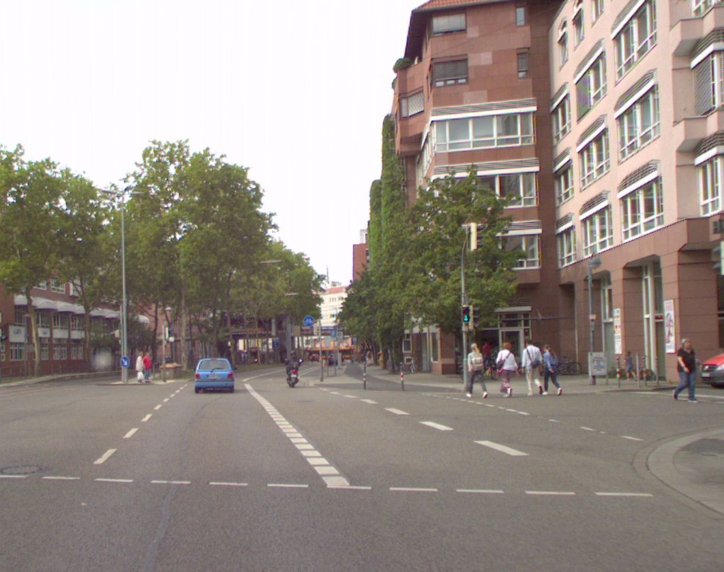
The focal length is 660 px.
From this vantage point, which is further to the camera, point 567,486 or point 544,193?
point 544,193

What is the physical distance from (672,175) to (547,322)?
14559 mm

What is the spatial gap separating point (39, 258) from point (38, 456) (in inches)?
1502

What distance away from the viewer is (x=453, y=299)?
31.3 meters

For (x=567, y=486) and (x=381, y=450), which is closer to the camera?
(x=567, y=486)

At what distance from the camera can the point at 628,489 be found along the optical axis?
763 centimetres

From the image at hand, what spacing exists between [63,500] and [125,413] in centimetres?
996

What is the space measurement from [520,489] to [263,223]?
163 feet

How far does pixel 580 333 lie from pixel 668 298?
33.0 feet

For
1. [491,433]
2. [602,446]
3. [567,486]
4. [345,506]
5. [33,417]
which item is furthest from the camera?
[33,417]

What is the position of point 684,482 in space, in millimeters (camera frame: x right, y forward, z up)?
(3412, 8102, -2168)

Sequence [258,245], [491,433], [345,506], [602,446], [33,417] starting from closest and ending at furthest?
[345,506]
[602,446]
[491,433]
[33,417]
[258,245]

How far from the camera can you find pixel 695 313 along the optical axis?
1080 inches

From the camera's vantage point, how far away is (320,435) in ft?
38.0

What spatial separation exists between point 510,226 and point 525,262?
7.21ft

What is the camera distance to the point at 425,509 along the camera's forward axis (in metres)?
6.42

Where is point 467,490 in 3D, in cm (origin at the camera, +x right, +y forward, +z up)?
(106, 736, -217)

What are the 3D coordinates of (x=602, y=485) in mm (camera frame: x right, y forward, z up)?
(2501, 7790, -2167)

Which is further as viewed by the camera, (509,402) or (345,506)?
(509,402)

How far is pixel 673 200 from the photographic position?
2835 centimetres

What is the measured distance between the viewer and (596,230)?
3585 cm

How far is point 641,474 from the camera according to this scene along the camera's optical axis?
8568mm

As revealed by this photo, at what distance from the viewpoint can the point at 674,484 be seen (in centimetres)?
797
